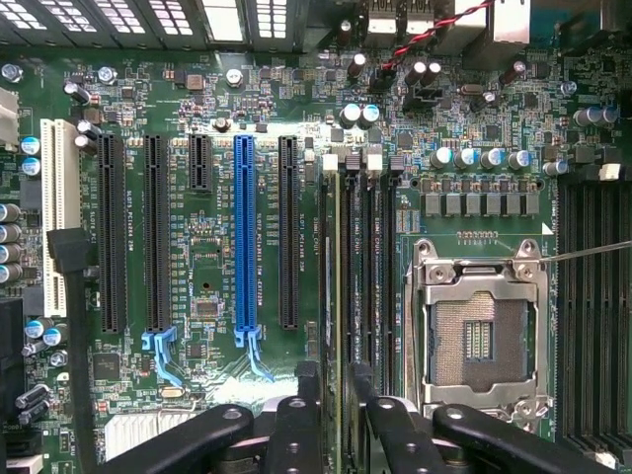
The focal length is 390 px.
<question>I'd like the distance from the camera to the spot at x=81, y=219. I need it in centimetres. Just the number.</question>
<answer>18.1</answer>
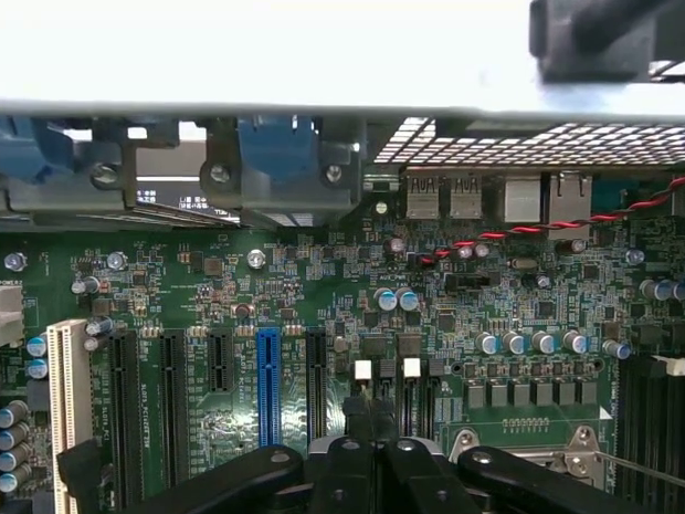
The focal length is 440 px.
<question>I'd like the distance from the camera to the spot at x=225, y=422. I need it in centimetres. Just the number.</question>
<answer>18.9</answer>
